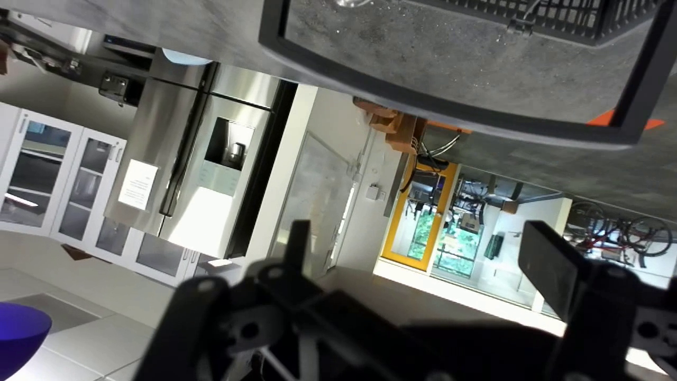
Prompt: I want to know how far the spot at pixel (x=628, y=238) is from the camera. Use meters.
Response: 6.172 meters

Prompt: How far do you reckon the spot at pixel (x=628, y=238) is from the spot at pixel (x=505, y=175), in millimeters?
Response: 2100 millimeters

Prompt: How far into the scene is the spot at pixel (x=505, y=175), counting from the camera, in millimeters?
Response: 6493 millimeters

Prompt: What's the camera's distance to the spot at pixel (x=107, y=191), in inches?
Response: 128.8 inches

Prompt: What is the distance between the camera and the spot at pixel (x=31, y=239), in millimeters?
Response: 3680 millimeters

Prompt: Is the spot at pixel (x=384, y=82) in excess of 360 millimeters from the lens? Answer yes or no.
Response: no

